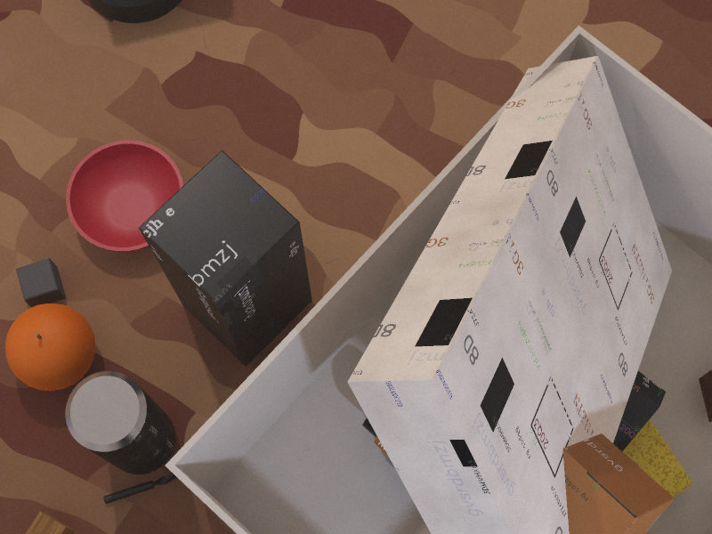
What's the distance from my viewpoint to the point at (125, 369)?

90.9 cm

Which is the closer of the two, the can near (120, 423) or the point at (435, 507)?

The point at (435, 507)

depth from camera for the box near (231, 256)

73.2 cm

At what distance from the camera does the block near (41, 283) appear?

90.1 cm

